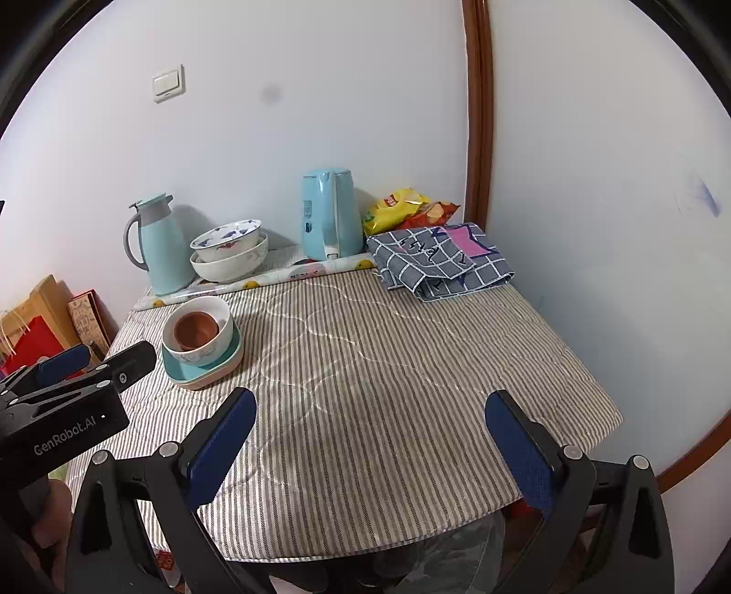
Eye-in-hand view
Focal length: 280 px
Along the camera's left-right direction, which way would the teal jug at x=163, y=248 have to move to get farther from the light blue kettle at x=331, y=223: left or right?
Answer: left
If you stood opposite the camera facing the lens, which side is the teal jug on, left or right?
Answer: right
